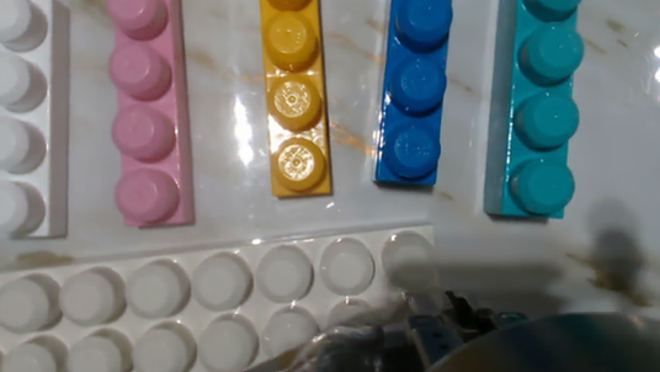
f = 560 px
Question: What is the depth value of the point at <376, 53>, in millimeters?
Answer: 316

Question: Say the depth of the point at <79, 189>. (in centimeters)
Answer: 31.6

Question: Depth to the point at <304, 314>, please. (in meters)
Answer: 0.282

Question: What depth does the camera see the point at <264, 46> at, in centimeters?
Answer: 29.4

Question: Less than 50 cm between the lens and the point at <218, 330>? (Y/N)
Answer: Y

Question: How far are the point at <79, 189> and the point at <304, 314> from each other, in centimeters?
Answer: 14.5

